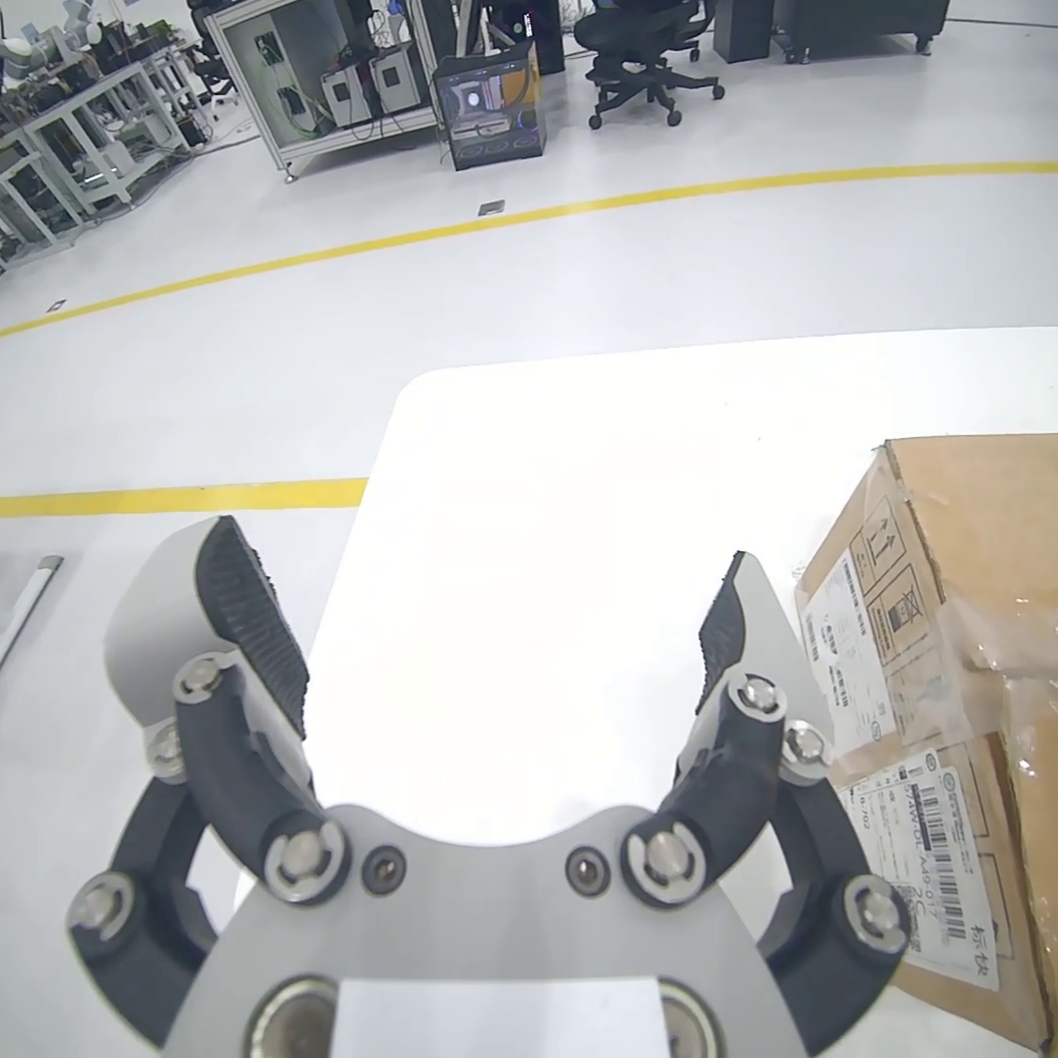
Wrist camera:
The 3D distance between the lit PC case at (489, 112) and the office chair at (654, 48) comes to three feet.
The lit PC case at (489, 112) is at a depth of seven feet.
